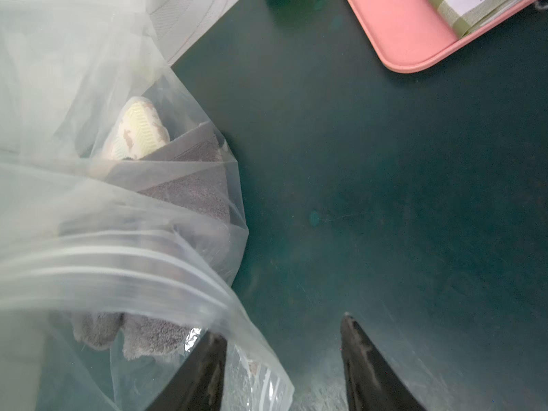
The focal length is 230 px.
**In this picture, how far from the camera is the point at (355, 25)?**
It's roughly 259 millimeters from the lens.

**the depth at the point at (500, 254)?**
About 162 millimeters.

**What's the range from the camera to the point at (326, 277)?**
Maybe 222 millimeters.

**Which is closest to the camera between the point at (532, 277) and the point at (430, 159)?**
It looks like the point at (532, 277) is nearer.

